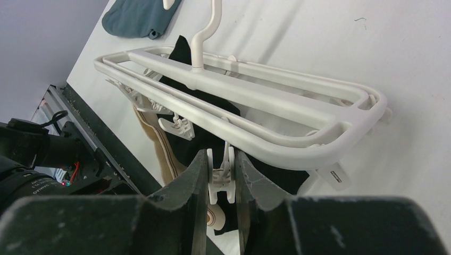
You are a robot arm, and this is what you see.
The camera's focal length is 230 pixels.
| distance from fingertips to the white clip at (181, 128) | 4.1 inches |
